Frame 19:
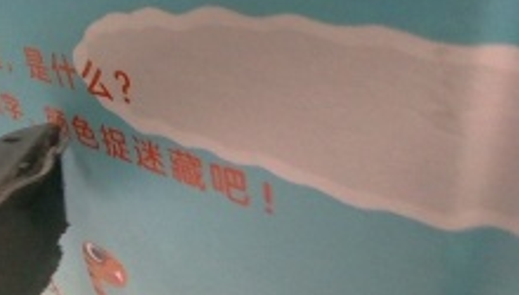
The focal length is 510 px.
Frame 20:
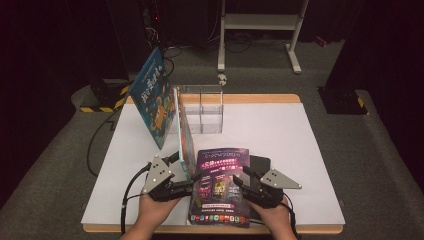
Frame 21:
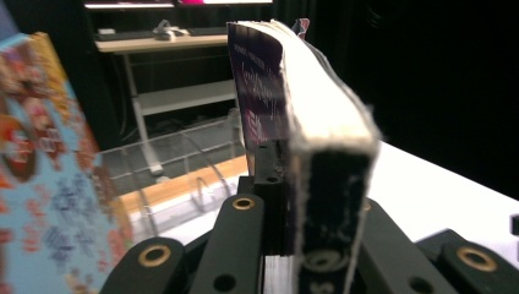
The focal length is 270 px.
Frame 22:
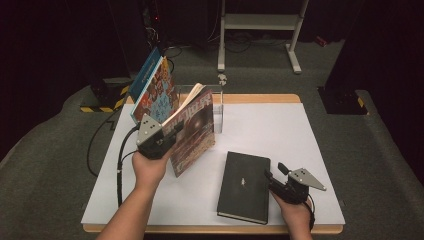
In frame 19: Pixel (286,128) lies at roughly 8.4 centimetres from the camera.
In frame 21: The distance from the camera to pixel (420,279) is 5.2 centimetres.
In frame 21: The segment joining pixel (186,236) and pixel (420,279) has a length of 39.3 centimetres.
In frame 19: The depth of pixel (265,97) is 8.3 centimetres.
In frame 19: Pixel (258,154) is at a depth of 8.9 centimetres.
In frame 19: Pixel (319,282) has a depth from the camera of 9.6 centimetres.
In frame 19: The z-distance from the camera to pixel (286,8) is 7.4 centimetres.
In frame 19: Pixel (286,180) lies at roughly 8.9 centimetres from the camera.
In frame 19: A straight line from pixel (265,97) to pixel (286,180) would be 1.5 centimetres long.
